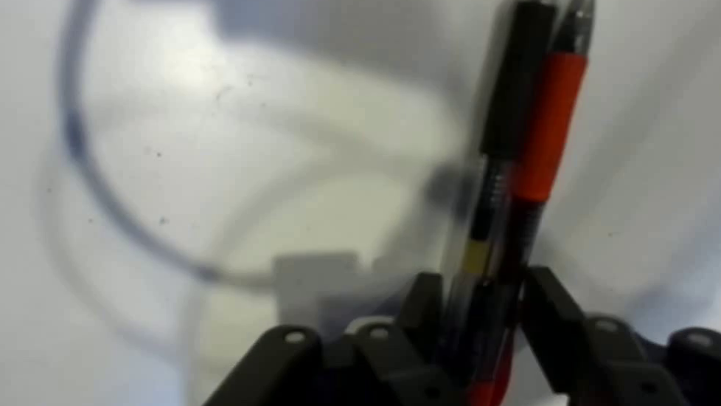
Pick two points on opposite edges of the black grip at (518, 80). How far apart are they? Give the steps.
Real size ≈ 1.0 cm
Endpoints: (497, 75), (537, 85)
Size in the image = √((537 - 497)² + (85 - 75)²) = 41 px
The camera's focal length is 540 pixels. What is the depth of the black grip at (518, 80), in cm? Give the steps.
Distance = focal length × real size / size in the image = 540 × 1.0 / 41 = 13.2 cm
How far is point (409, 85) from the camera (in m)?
0.146
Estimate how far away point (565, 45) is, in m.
0.138
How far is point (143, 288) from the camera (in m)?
0.160
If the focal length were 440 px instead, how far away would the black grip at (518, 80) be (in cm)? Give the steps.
Distance = focal length × real size / size in the image = 440 × 1.0 / 41 = 10.7 cm
